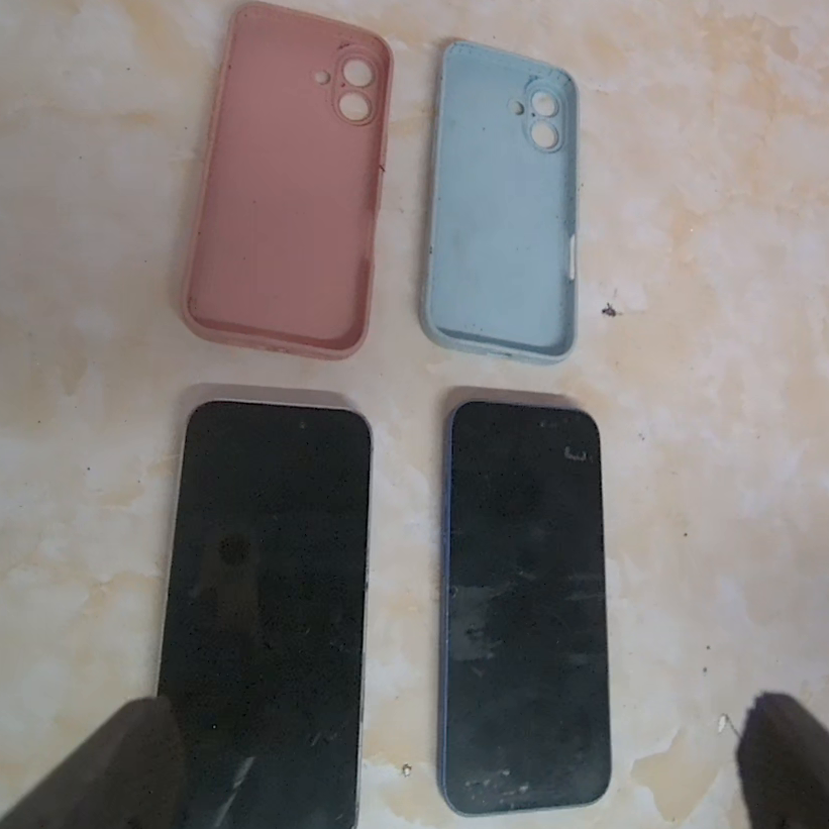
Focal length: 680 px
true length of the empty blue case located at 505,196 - 154 mm
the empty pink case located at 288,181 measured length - 154 mm
